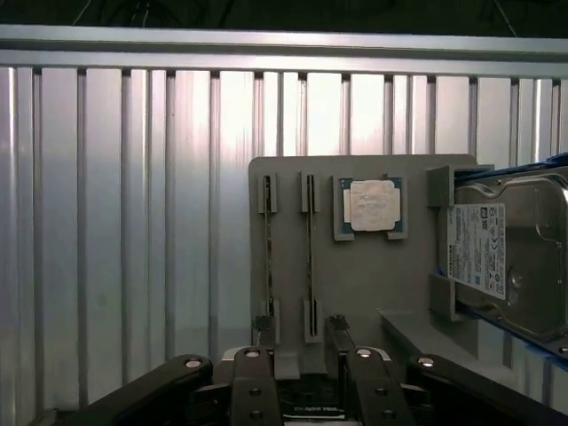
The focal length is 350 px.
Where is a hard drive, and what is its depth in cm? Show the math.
Position in the image: (508, 219)
Edges: (506, 170), (506, 328)
Span in pixels = 328 - 170 = 158 px
Physical span ≈ 10.2 cm
Depth = focal length · physical span / span in pixels = 350 · 10.2 / 158 = 22.6 cm
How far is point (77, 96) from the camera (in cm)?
31.3
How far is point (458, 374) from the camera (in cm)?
9.4
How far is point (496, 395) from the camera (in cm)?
8.3
